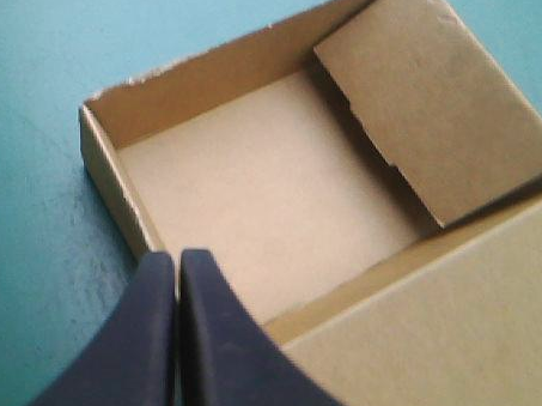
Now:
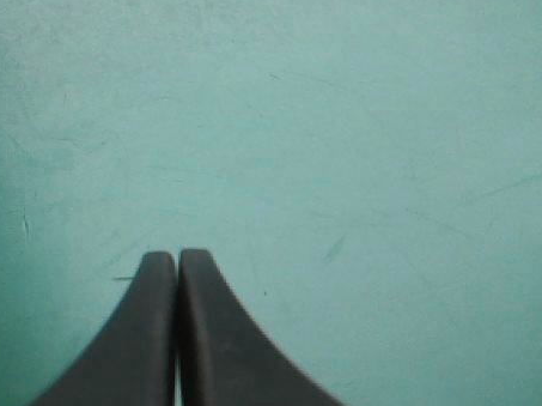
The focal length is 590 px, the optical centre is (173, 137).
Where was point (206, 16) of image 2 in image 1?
hidden
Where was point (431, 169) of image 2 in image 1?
out of view
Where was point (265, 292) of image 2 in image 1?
out of view
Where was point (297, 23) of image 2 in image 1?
hidden
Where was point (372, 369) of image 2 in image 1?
out of view
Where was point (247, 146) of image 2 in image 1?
out of view
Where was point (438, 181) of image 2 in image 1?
out of view
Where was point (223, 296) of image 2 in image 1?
on the gripper
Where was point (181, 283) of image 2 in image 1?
on the gripper
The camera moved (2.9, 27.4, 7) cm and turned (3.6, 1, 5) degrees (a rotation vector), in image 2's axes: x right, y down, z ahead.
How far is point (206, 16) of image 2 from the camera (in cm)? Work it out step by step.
In image 1: hidden, so can't triangulate
Depth ≈ 33.9 cm
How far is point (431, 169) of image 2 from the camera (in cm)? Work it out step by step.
In image 1: out of view, so can't triangulate
Depth ≈ 30.5 cm
